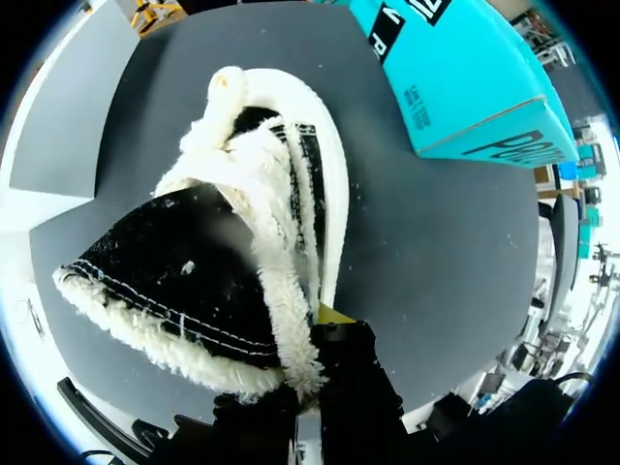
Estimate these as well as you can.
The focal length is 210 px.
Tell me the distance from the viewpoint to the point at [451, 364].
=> 20.8 centimetres
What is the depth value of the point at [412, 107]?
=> 16.1 centimetres
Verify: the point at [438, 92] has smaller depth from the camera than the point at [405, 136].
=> yes
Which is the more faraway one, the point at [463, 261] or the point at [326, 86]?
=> the point at [463, 261]
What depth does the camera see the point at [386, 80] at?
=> 18.1 centimetres
